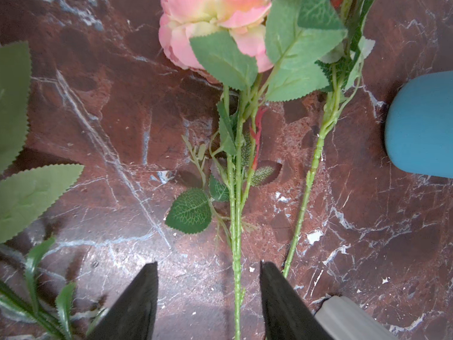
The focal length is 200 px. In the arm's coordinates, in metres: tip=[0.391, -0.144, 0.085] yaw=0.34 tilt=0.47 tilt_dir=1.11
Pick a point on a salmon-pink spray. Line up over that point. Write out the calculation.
Salmon-pink spray: at (236, 204)
Spot straight below the gripper: (186, 228)
Gap right in the image: about 0.042 m
Gap up in the image: about 0.007 m
Image right, in the arm's axes = (cos(yaw), sin(yaw)) = (cos(0.34), sin(0.34)) = (0.943, 0.333)
Image up, in the arm's axes = (-sin(yaw), cos(yaw)) = (-0.333, 0.943)
Move = gap right * image right + gap up * image up = 0.042 * (0.943, 0.333) + 0.007 * (-0.333, 0.943) = (0.037, 0.021) m
Goal = tip + move = (0.391, -0.144) + (0.037, 0.021) = (0.428, -0.123) m
Length of the move = sqrt(0.037^2 + 0.021^2) = 0.043 m
Already lined up (within 0.02 m)? 0.043 >= 0.02, so no
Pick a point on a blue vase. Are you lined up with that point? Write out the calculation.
Blue vase: at (445, 123)
Spot straight below the gripper: (186, 228)
Gap right in the image: about 0.224 m
Gap up in the image: about 0.065 m
Image right, in the arm's axes = (cos(yaw), sin(yaw)) = (cos(0.34), sin(0.34)) = (0.943, 0.333)
Image up, in the arm's axes = (-sin(yaw), cos(yaw)) = (-0.333, 0.943)
Move = gap right * image right + gap up * image up = 0.224 * (0.943, 0.333) + 0.065 * (-0.333, 0.943) = (0.190, 0.136) m
Goal = tip + move = (0.391, -0.144) + (0.190, 0.136) = (0.581, -0.008) m
Length of the move = sqrt(0.190^2 + 0.136^2) = 0.234 m
Lined up (within 0.02 m)? 0.234 >= 0.02, so no
